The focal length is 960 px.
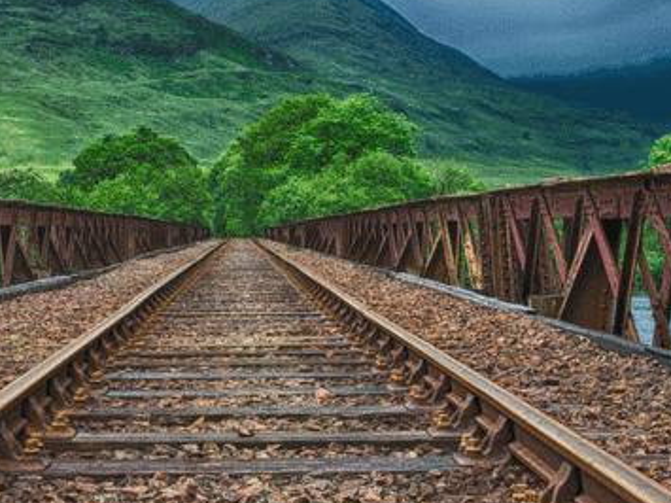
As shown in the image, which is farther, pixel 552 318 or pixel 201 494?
pixel 552 318

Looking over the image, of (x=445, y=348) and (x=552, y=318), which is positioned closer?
(x=445, y=348)

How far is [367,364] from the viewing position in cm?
789

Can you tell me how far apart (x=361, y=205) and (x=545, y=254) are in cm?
3780

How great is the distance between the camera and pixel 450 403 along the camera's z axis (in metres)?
5.86

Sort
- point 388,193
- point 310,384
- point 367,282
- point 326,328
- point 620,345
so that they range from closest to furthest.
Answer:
point 310,384 < point 620,345 < point 326,328 < point 367,282 < point 388,193

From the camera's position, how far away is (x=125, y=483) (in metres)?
4.28

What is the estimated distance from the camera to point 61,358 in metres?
6.50

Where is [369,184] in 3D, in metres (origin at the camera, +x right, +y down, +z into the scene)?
(1.81, -3.67, 53.51)

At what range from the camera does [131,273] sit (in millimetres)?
21874

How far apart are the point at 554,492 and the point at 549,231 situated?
8.21 meters

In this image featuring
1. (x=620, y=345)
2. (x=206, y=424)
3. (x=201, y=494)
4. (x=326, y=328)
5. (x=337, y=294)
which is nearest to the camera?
(x=201, y=494)

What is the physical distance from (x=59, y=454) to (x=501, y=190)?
32.8 ft

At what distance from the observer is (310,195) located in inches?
2105

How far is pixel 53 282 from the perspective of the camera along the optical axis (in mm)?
16642

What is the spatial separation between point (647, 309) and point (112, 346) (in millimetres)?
37105

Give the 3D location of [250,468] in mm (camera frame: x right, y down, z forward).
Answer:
(-398, 1014, 4449)

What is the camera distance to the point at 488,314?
1183cm

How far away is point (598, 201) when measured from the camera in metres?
10.2

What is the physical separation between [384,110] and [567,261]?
65.1 meters

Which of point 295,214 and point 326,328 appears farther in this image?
point 295,214

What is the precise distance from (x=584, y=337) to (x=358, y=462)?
5242mm

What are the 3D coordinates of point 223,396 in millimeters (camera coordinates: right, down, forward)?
(-749, 971, 6381)
